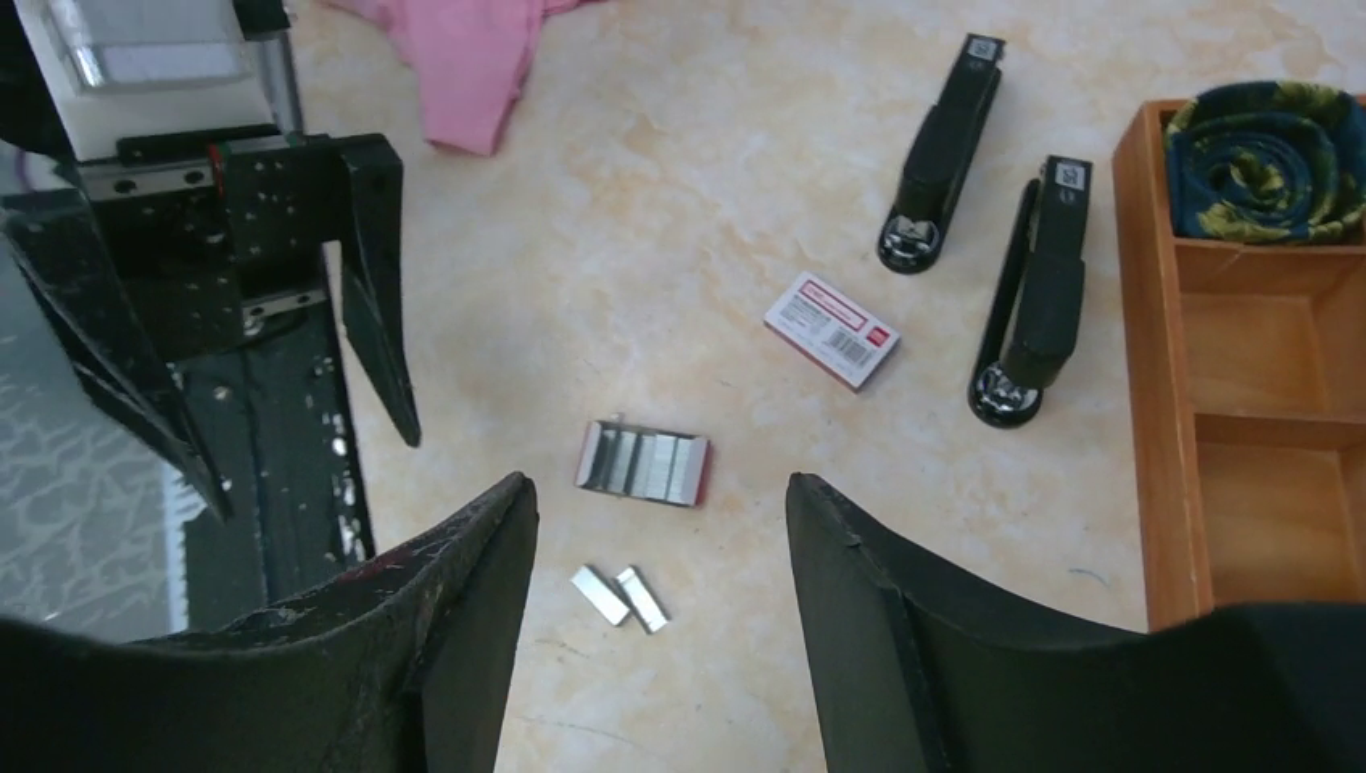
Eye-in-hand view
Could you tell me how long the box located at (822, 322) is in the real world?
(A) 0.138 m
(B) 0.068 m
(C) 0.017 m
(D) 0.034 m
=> (B)
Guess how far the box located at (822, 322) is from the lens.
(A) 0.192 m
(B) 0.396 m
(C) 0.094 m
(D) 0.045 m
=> (B)
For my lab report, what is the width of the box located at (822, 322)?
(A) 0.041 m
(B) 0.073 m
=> (A)
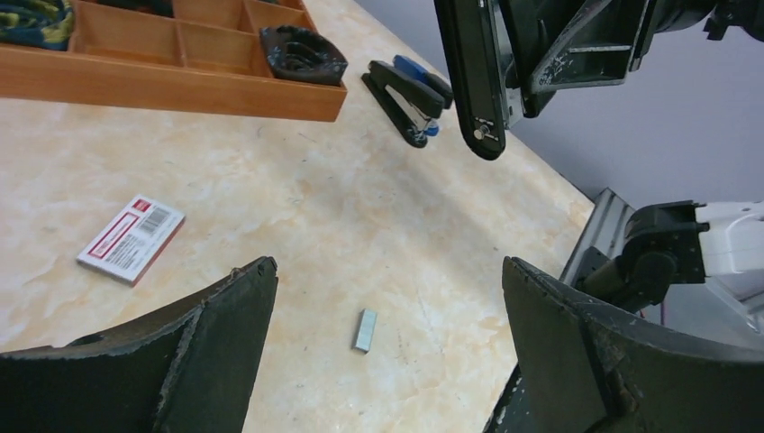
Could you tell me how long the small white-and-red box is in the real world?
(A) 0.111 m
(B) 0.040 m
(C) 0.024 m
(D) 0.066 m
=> (D)
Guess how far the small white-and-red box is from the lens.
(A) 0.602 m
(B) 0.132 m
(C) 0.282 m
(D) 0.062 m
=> (C)
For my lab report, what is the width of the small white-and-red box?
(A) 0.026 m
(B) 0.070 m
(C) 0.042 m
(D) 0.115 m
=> (C)
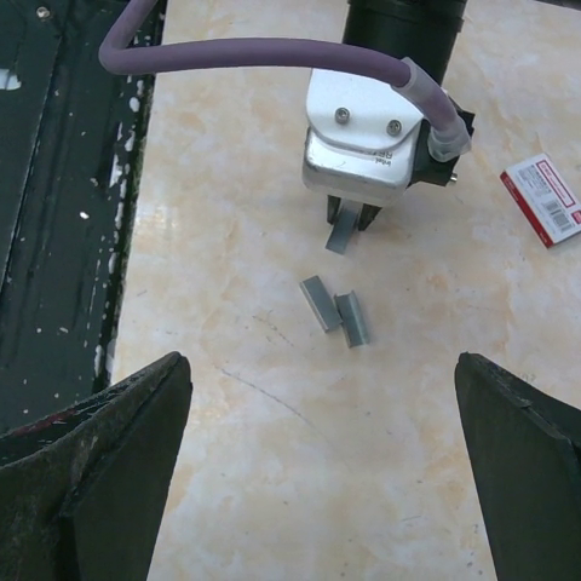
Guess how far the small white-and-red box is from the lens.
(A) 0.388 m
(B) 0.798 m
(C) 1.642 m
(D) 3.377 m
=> (A)
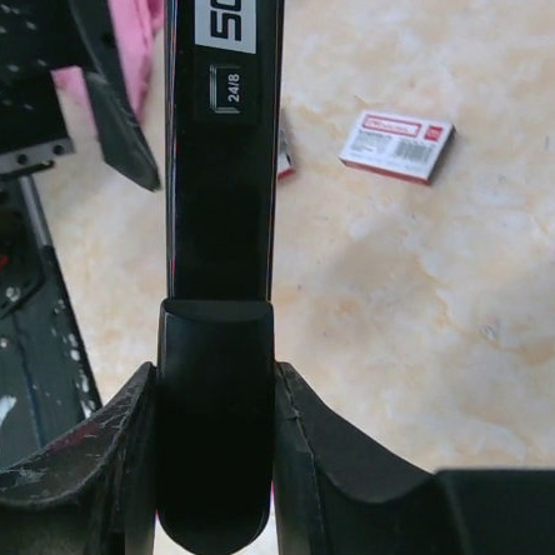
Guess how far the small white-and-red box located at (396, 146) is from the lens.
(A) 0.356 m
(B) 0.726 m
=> (A)
